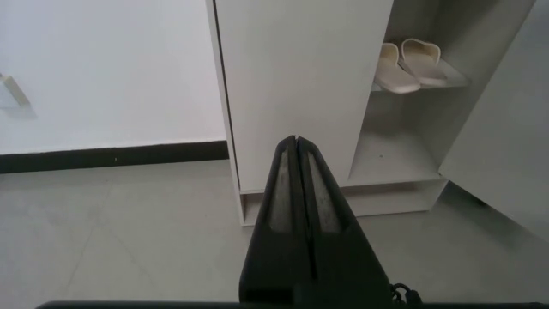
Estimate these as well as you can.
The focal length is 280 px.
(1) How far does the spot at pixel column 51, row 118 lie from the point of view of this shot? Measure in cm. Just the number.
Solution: 75.2
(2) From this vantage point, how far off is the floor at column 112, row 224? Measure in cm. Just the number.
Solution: 72.6
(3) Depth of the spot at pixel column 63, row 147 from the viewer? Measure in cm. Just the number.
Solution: 81.4
